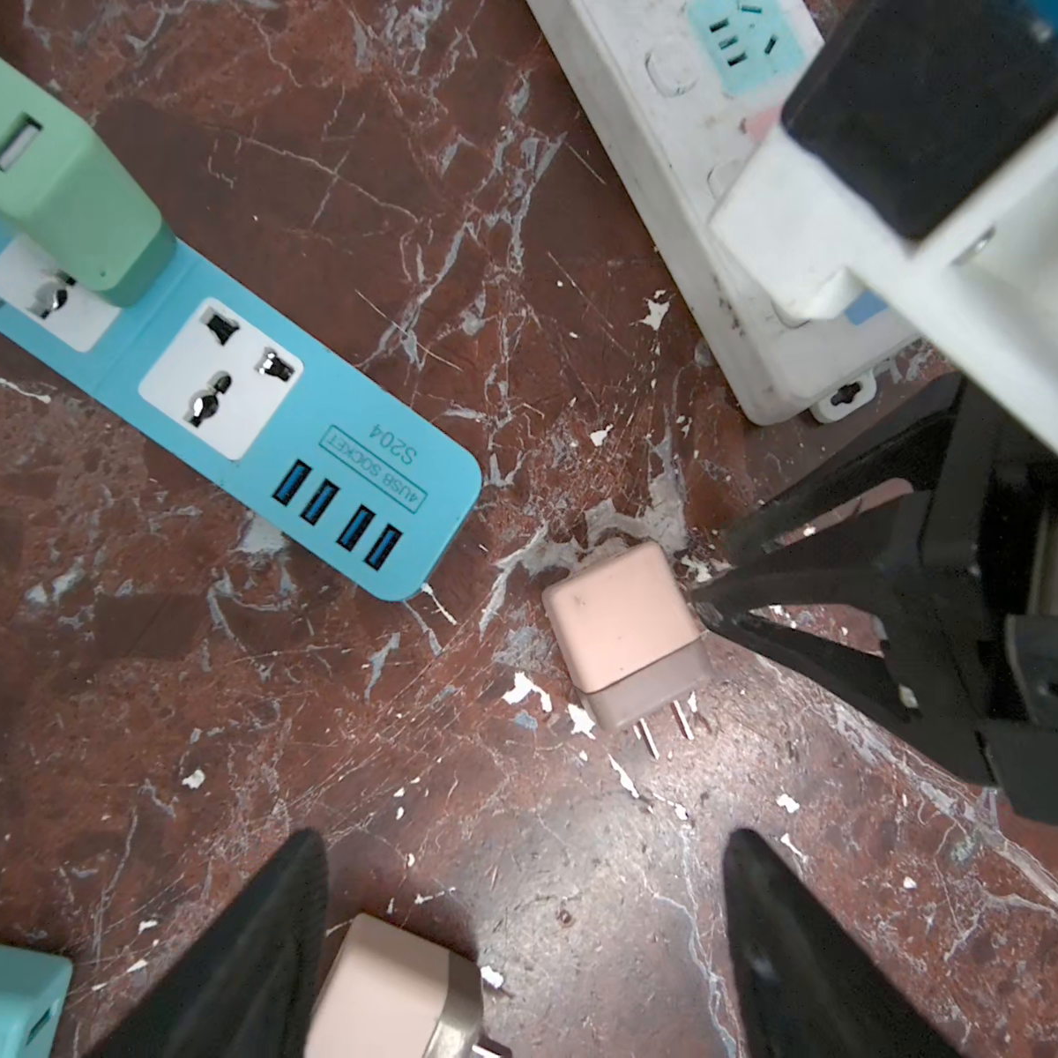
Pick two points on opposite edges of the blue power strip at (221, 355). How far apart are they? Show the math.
True size ≈ 4.8 cm
Endpoints: (160, 442), (261, 300)
Apparent size = sqrt((261 - 160)^2 + (442 - 300)^2) = 174 px
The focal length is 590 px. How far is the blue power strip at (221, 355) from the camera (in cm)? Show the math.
Depth = focal length * true size / apparent size = 590 * 4.8 / 174 = 16.3 cm
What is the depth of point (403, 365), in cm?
21.0
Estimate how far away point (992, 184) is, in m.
0.080
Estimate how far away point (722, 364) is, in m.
0.221
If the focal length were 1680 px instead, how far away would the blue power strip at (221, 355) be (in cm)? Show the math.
Depth = focal length * true size / apparent size = 1680 * 4.8 / 174 = 46.3 cm
